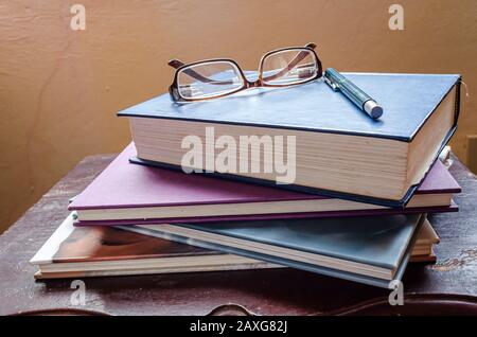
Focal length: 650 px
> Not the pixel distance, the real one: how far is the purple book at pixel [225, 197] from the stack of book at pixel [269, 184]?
~34 mm
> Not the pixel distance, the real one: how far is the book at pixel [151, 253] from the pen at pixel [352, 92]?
~191 mm
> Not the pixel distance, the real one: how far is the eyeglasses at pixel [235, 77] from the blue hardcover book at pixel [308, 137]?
~146 mm
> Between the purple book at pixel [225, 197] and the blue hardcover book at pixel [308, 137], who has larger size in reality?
the purple book
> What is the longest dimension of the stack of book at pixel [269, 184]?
~299 mm
